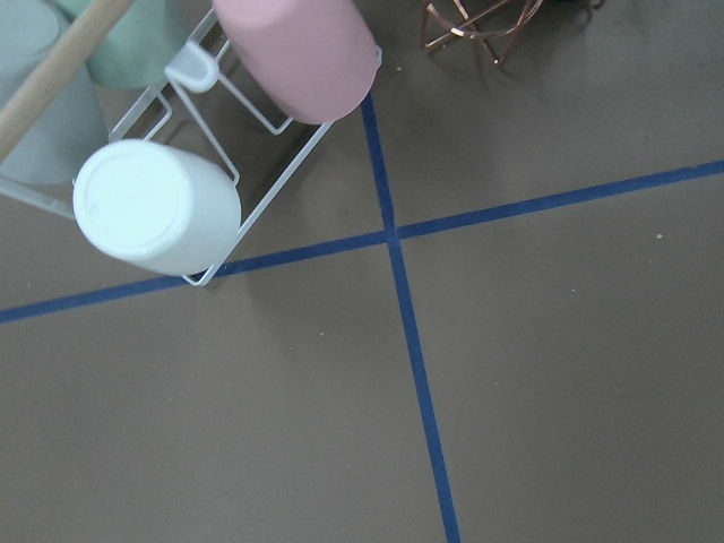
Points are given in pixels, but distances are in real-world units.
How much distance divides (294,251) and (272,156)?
7.8 centimetres

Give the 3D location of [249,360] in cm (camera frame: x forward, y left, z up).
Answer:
(41.0, 8.8, -6.7)

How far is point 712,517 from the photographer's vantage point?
1.262ft

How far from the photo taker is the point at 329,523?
39.8 cm

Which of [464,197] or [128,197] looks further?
[464,197]

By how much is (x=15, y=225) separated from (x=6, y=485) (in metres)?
0.207

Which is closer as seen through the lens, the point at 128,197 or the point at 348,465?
the point at 128,197

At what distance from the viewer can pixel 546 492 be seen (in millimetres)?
392

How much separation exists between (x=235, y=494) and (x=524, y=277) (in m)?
0.277

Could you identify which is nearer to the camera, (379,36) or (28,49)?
(28,49)

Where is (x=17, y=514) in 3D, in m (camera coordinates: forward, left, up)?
(0.410, 0.271, -0.188)

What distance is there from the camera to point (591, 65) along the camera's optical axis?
1.353 ft

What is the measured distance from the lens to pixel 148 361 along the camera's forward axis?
41.4 cm

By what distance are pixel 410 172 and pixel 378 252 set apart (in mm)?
68

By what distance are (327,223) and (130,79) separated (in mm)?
167

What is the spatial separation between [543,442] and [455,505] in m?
0.081

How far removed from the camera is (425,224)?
1.348ft

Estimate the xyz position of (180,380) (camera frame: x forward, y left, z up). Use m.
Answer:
(0.412, 0.142, -0.083)

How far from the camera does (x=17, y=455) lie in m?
0.414

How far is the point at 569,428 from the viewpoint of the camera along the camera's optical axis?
0.395m

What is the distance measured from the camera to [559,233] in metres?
0.405
